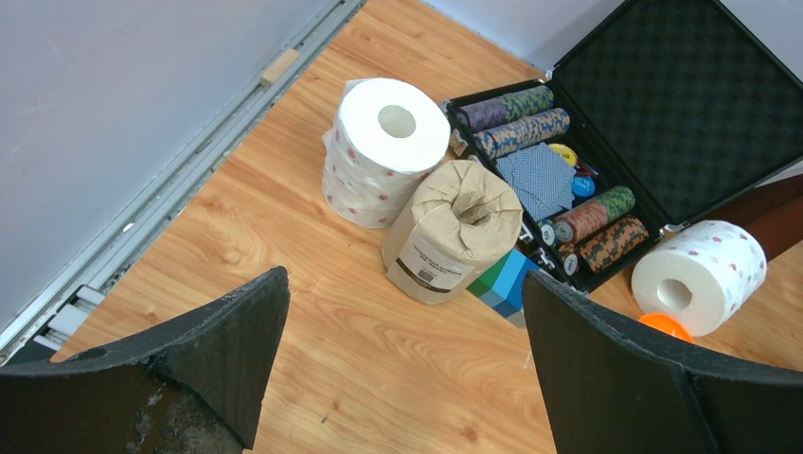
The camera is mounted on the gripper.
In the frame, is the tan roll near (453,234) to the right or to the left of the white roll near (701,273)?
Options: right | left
left

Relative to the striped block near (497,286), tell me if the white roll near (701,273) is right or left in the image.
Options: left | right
right

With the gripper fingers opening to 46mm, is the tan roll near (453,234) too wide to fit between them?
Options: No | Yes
Yes

